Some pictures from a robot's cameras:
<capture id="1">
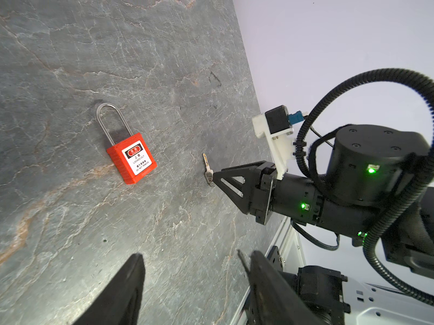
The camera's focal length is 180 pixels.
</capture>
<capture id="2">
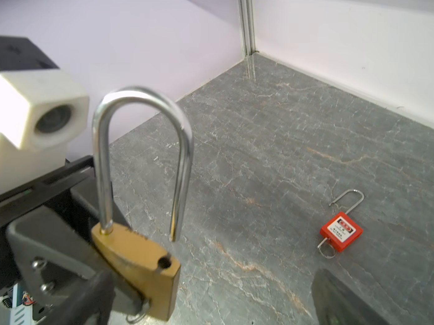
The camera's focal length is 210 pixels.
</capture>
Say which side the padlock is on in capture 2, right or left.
right
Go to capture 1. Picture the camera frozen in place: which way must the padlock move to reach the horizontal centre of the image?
right
